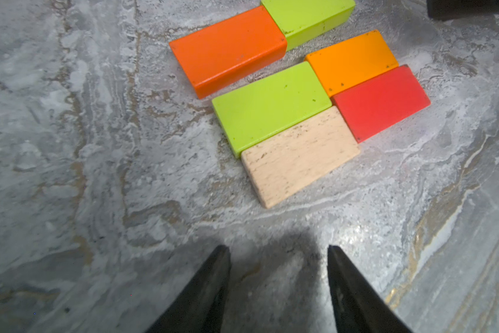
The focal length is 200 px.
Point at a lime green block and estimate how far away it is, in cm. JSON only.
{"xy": [257, 111], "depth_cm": 10.0}
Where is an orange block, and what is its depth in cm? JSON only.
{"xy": [225, 51], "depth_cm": 10.5}
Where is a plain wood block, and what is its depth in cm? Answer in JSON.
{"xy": [294, 158], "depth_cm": 9.8}
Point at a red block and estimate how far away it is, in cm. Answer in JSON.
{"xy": [387, 98], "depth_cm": 11.4}
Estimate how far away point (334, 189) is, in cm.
11.0
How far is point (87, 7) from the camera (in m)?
0.110
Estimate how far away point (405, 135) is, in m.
0.126
